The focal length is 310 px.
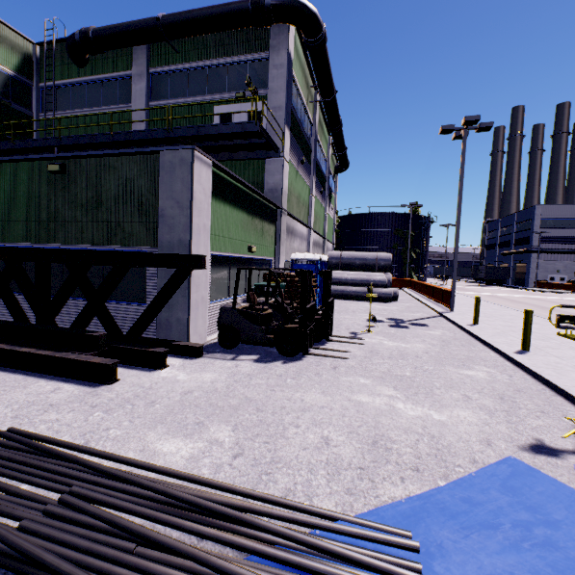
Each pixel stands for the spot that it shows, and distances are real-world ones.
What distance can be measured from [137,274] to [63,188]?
343 cm

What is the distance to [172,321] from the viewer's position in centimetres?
793

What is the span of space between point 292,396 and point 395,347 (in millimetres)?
4920

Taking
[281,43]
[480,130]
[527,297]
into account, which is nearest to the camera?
[281,43]

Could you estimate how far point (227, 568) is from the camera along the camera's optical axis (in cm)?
213

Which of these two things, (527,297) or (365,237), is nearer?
(527,297)

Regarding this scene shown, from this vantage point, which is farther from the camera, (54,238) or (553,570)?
(54,238)

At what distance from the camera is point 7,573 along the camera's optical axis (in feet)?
7.48

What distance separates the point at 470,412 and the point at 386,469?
245cm

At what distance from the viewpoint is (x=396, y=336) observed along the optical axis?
1075 centimetres

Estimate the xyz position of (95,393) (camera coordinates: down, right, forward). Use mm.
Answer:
(1807, -3276, 5282)

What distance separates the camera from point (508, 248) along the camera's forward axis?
219ft

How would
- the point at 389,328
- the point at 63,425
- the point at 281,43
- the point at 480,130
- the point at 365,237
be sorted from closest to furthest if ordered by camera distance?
the point at 63,425, the point at 389,328, the point at 281,43, the point at 480,130, the point at 365,237

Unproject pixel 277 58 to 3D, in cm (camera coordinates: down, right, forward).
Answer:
(-1116, -47, 1479)

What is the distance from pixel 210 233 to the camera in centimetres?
901

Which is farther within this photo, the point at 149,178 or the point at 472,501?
the point at 149,178

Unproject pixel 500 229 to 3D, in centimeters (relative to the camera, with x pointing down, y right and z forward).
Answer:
(-1346, 4940, 7158)

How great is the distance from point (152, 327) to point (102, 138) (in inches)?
428

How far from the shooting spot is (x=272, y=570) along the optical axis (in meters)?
2.32

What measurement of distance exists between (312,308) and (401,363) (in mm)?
2598

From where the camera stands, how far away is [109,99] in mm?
17740

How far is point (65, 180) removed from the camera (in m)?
8.79

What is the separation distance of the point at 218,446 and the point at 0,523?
2028mm
